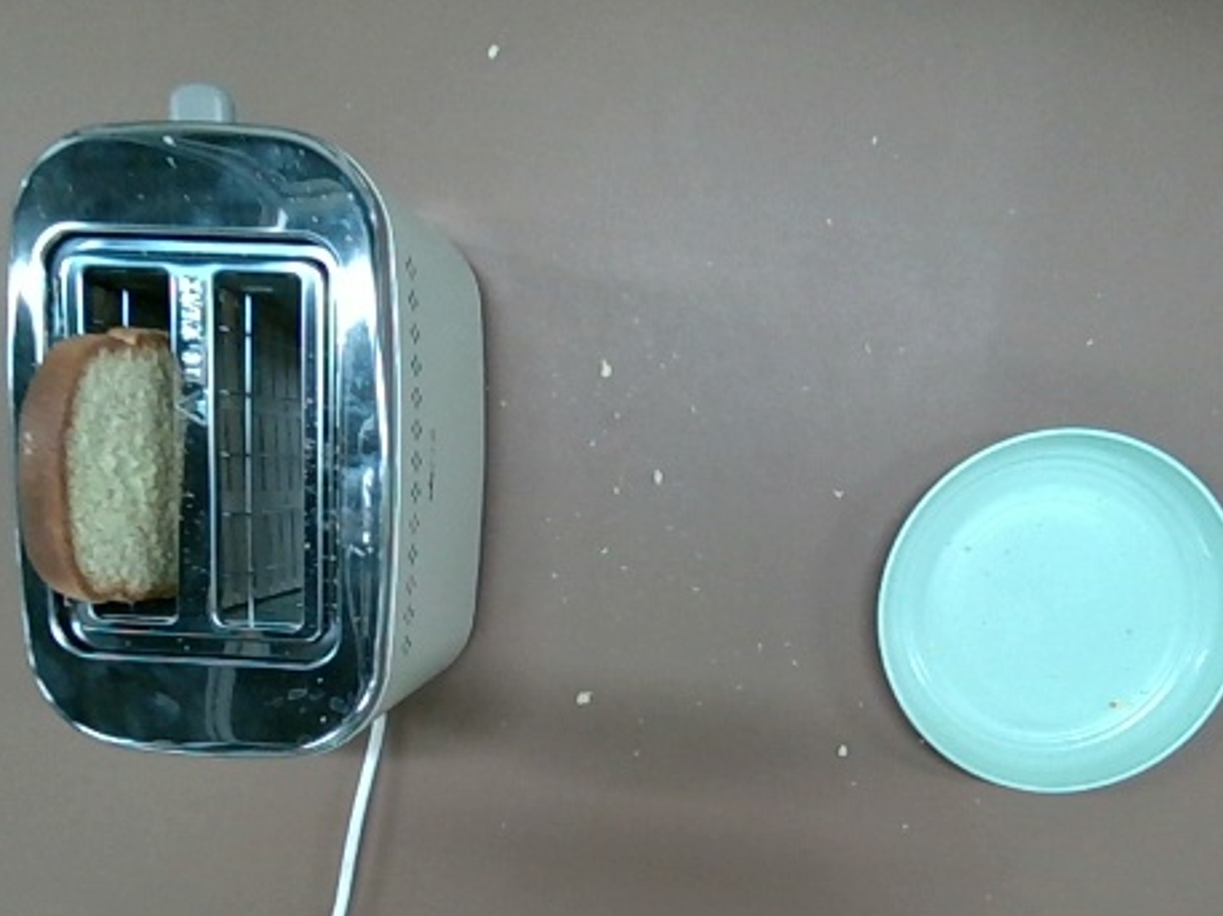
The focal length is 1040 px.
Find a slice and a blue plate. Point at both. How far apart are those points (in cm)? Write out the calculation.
Slice: pixel (100, 417), depth ≈ 37.6 cm
Blue plate: pixel (1066, 578), depth ≈ 56.6 cm
Difference in the image plane ≈ 42.9 cm
Depth difference = 56.6 - 37.6 = 19.0 cm
Distance = √(difference in the image plane² + depth difference²) = √(42.9² + 19.0²) = 46.9 cm
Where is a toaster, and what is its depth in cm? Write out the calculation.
Pixel: (319, 311)
Edges: (247, 126), (247, 754)
Apparent size = 754 - 126 = 628 px
Actual size ≈ 24.2 cm
Distance from the camera = focal length × actual size / apparent size = 1040 × 24.2 / 628 = 40.1 cm
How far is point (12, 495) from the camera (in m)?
0.59
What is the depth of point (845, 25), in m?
0.54
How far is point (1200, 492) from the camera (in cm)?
54.7
